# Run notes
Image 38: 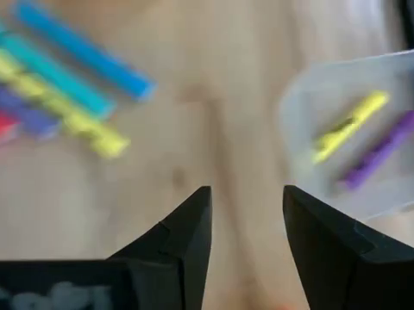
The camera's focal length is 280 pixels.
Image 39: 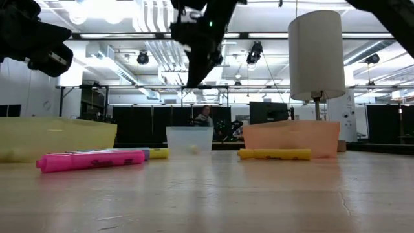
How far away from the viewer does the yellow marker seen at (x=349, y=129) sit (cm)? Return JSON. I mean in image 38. {"result_cm": 28.1}
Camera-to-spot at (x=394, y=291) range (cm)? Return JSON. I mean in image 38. {"result_cm": 4.5}
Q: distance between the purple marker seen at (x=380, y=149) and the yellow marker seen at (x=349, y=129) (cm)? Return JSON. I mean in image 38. {"result_cm": 4.0}
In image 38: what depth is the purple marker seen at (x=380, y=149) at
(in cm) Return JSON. {"result_cm": 28.0}
